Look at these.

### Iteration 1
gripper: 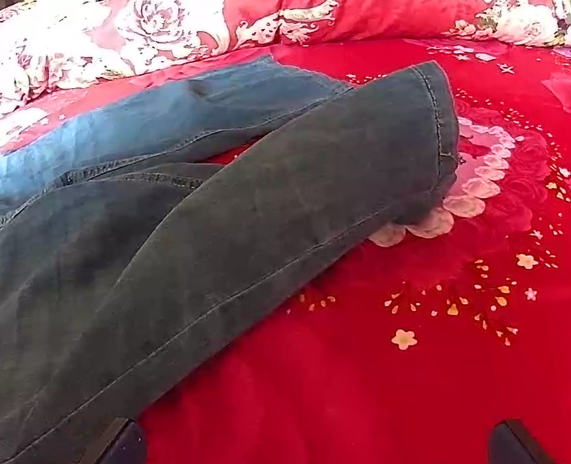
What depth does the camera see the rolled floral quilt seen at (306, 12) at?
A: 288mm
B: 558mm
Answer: B
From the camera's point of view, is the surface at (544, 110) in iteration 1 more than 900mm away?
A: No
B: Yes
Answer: A

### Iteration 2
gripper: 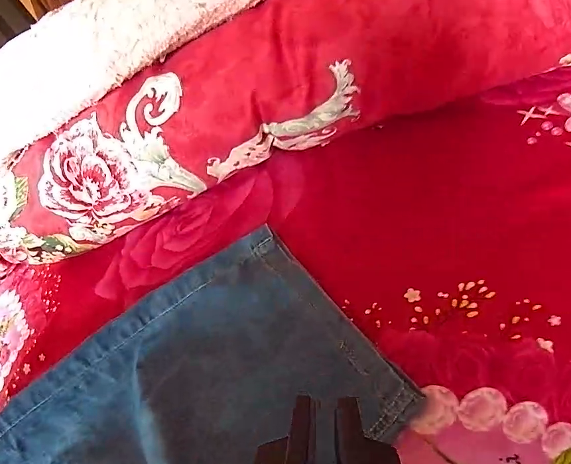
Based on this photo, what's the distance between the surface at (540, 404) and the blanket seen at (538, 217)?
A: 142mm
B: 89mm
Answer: A
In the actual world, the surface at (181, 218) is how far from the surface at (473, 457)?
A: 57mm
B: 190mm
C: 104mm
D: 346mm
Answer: D

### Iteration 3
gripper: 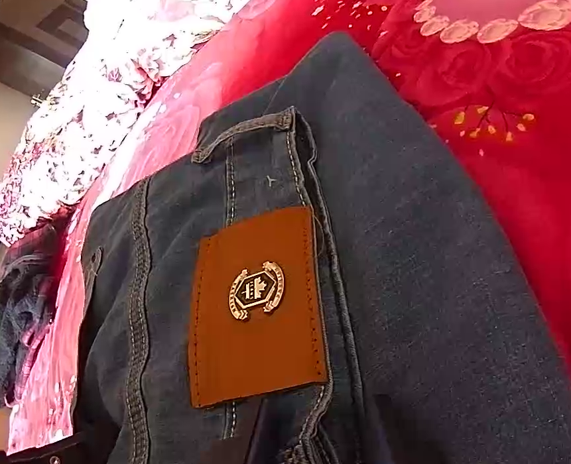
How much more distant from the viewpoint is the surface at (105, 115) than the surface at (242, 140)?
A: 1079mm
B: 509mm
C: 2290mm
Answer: B
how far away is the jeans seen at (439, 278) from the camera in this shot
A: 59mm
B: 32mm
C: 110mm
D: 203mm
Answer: C
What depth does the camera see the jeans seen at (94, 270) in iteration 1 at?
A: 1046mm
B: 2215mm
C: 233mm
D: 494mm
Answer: C
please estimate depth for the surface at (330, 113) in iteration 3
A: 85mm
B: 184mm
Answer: B
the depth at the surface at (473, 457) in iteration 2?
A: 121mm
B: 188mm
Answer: B
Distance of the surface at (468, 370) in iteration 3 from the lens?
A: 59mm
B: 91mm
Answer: B
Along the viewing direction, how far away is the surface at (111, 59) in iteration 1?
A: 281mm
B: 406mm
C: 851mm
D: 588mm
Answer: D
